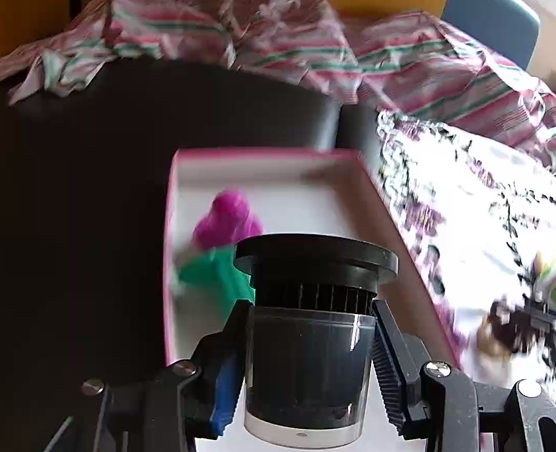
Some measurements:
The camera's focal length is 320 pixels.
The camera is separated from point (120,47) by 0.462m.
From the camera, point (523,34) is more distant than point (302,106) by 0.233m.
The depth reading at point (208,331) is 0.213m.
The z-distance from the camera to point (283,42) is 0.596m.
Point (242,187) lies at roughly 0.307m from the camera.
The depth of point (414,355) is 0.080m.
